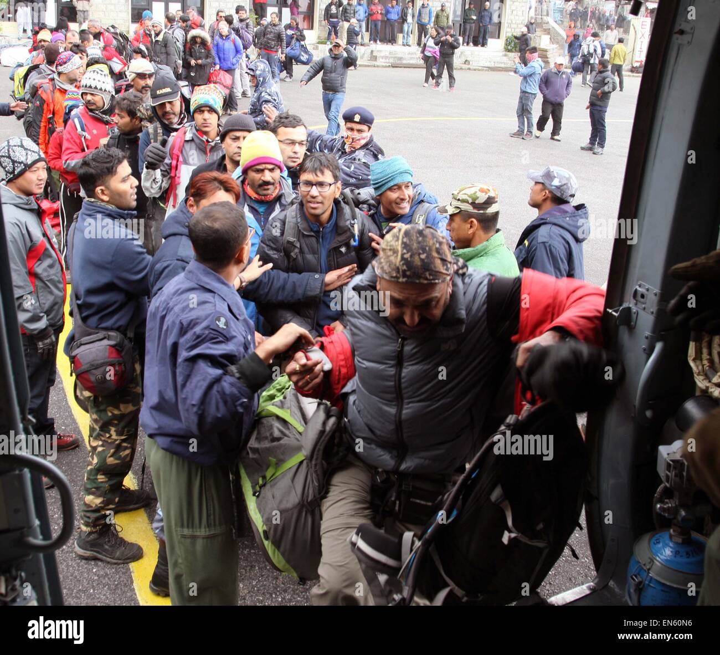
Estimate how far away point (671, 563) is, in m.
2.455
